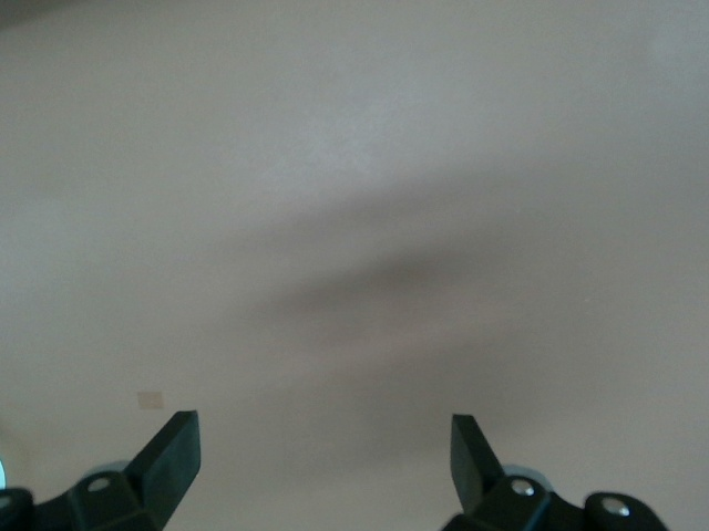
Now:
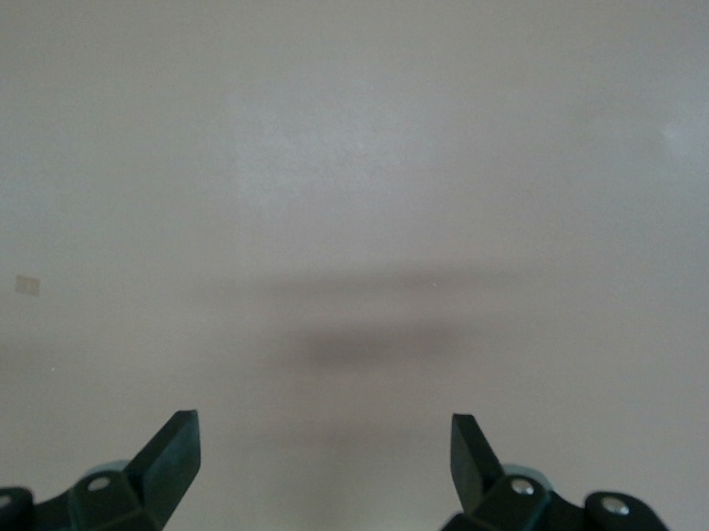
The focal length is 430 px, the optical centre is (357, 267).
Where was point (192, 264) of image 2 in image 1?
[315, 341]
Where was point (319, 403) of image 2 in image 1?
hidden
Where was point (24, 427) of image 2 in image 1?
out of view
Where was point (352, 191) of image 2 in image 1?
[475, 221]
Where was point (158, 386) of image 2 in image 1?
[308, 470]
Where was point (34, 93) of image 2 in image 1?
[106, 201]
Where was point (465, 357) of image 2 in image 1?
[635, 370]
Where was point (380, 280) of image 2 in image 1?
[524, 309]
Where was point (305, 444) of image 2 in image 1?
hidden
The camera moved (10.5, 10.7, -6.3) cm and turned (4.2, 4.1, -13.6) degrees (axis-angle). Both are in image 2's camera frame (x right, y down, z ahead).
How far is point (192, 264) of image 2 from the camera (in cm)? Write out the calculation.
In image 1: (315, 341)
Lens distortion: small
With the camera's turn undone = (315, 341) rotated by (-4.2, -4.1, 13.6) degrees = (263, 359)
Parallax in y = 359 − 264 = 95 px
Pixels from centre = 359 − 267 = 92 px
Depth = (focal length × move down − pixels from centre × move ahead) / parallax = (430 × 10.7 − 92 × (-6.3)) / 95 = (4601 − (-579.6)) / 95 = 5180.6 / 95 = 54.5 cm
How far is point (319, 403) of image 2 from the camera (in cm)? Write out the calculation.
In image 1: hidden, so can't triangulate
Estimated depth ≈ 57.9 cm
